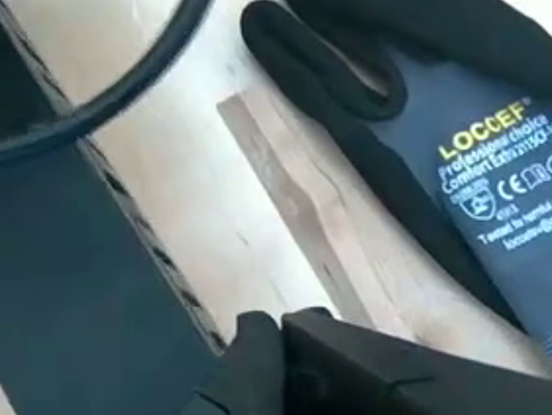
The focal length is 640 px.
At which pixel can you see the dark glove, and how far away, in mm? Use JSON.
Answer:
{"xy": [511, 162], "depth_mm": 203}

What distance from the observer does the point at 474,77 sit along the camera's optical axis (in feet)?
0.688

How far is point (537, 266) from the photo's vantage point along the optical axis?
0.193 metres

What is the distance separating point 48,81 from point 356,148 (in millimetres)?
100

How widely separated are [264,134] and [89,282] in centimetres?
8.6

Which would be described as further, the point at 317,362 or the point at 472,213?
the point at 472,213

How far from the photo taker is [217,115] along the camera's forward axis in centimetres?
22.4

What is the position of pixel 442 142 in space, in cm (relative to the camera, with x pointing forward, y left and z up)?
(20.5, -5.1, 2.0)

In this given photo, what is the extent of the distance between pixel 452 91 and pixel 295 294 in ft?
0.267

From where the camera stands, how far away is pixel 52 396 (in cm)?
15.5

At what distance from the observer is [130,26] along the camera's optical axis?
0.236 metres

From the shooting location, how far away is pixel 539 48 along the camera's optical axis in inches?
8.08

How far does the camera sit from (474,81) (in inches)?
8.24

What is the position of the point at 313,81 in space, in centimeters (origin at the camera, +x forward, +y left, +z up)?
(21.4, -1.2, 4.1)

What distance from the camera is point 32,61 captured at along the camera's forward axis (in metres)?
0.187

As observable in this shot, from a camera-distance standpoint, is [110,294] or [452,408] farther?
[110,294]

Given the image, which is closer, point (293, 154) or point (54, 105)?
point (54, 105)

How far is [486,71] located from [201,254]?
10.7 cm
